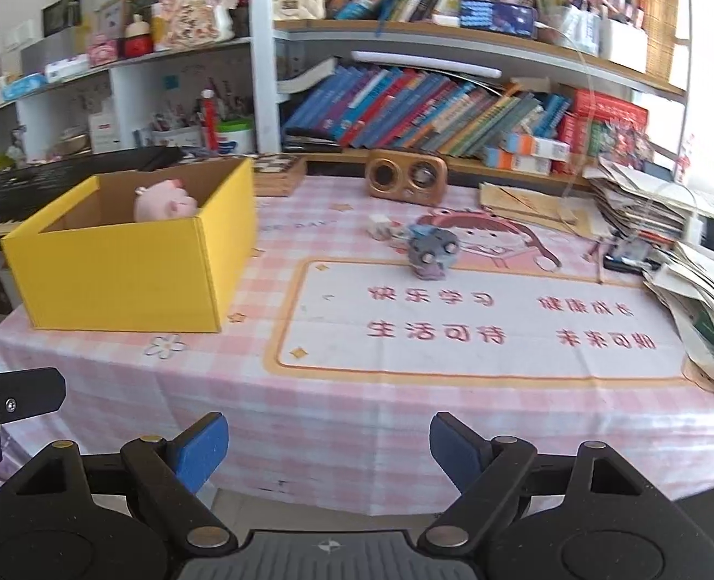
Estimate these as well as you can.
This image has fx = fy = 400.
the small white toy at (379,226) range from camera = 55 centimeters
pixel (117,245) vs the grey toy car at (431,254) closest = Pixel (117,245)
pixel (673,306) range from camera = 42 centimeters
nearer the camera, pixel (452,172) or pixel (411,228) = Pixel (411,228)
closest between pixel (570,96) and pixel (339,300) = Pixel (339,300)
